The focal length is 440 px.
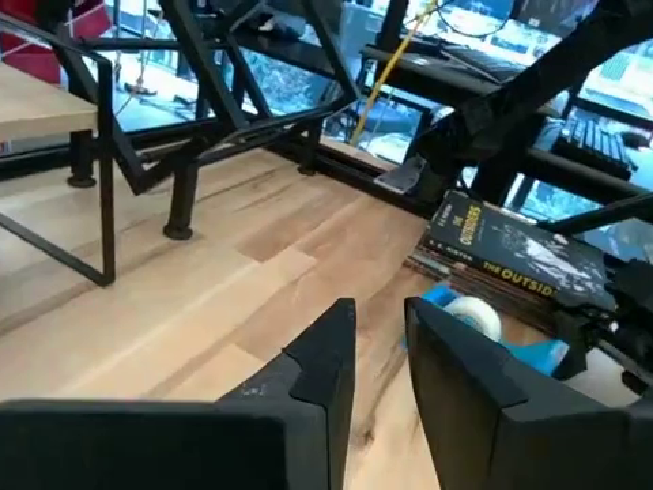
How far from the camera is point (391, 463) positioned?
0.964 feet

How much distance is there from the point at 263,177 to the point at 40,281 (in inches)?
13.77

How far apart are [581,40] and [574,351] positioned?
0.323 meters

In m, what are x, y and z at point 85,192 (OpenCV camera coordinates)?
(-0.275, -0.059, 0.505)

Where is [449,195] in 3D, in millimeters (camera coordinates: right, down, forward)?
(176, -71, 626)

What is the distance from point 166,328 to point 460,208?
1.331 feet

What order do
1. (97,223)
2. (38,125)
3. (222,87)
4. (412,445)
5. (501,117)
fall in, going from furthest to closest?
1. (501,117)
2. (97,223)
3. (222,87)
4. (412,445)
5. (38,125)

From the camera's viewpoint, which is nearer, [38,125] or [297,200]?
[38,125]

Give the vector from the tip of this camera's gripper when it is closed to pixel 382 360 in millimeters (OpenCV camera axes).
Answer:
(37, 79, 271)

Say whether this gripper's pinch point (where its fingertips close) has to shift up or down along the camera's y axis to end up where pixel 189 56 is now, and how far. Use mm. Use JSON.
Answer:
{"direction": "up", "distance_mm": 181}

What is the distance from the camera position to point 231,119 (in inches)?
15.14

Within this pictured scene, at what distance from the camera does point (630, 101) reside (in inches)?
94.24

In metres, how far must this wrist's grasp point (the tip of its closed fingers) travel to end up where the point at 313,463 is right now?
0.062

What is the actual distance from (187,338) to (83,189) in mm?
266

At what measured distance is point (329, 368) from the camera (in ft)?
0.235

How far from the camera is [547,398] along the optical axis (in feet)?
0.196

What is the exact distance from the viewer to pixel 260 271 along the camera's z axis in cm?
45.4

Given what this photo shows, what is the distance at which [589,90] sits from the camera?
8.356ft

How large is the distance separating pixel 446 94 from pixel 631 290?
2.357ft

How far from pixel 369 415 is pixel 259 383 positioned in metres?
0.282

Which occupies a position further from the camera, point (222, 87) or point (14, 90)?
point (222, 87)

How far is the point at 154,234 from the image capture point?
465mm

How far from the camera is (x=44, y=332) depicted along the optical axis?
32.3 centimetres

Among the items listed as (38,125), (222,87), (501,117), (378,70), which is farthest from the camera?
(378,70)

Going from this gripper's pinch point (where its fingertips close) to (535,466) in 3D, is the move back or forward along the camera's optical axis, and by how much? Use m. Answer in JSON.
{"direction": "back", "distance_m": 0.060}

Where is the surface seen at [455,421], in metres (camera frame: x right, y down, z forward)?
(0.022, 0.031, 0.076)
